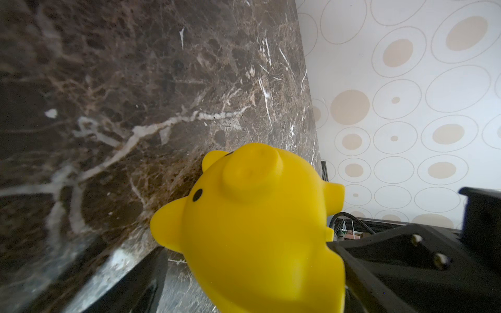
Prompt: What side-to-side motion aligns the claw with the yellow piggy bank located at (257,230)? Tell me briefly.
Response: Something like 0.4 cm right.

